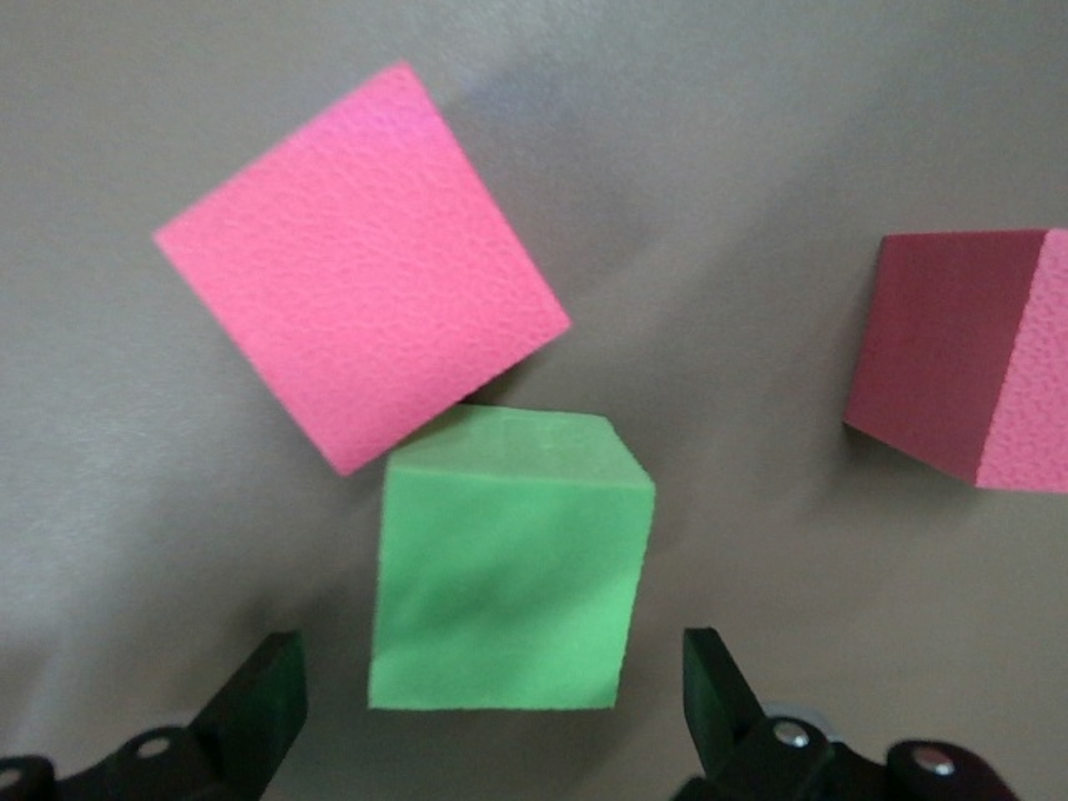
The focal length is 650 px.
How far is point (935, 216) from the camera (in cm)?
19.1
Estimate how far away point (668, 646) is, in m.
0.221
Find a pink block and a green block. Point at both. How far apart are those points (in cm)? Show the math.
Pink block: pixel (357, 259), depth: about 11.7 cm
Green block: pixel (518, 516), depth: about 12.2 cm
Gap in the image plane: about 5.6 cm
Depth gap = 12.2 - 11.7 = 0.5 cm
Total distance = sqrt(gap in the image plane^2 + depth gap^2) = sqrt(5.6^2 + 0.5^2) = 5.6 cm
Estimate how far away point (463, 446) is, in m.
0.141
